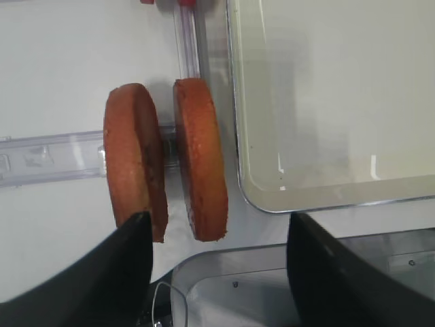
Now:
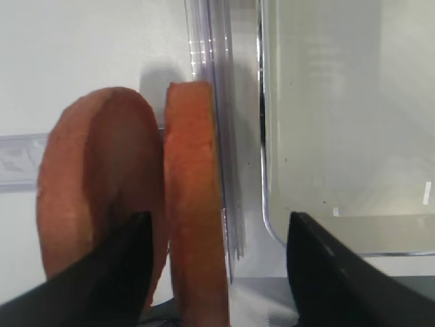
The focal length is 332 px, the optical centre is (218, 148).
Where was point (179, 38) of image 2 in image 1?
[172, 61]
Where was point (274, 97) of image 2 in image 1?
[240, 101]
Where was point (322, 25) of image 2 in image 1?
[269, 53]
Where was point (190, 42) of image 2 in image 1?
[180, 64]
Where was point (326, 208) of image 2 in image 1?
[281, 185]
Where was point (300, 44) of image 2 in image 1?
[255, 66]
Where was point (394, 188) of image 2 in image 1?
[326, 166]
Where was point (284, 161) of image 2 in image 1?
[249, 150]
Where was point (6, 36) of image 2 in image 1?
[40, 59]
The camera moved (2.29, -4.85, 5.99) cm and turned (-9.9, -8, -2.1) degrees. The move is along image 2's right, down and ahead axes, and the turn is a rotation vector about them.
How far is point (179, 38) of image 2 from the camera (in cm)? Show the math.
Match in image 1: (172, 61)
Lens distortion: small
Without the rotation = (172, 61) rotated by (9.9, 8, 2.1) degrees = (222, -4)
Disparity in x = 222 - 179 = 43 px
Pixels from centre = 222 - 218 = 4 px
Depth = (focal length * move right - pixels from centre * move ahead) / disparity = (332 * 2.29 - 4 * 5.99) / 43 = (760.28 - 23.96) / 43 = 736.32 / 43 = 17.1 cm
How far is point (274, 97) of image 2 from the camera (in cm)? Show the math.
Match in image 1: (240, 101)
Lens distortion: small
Without the rotation = (240, 101) rotated by (9.9, 8, 2.1) degrees = (292, 41)
Disparity in y = 41 - 97 = -56 px
Pixels from centre = 41 - 148 = -107 px
Depth = (focal length * move down - pixels from centre * move ahead) / disparity = (332 * (-4.85) - (-107) * 5.99) / (-56) = (-1610.2 - (-640.93)) / (-56) = -969.27 / (-56) = 17.3 cm
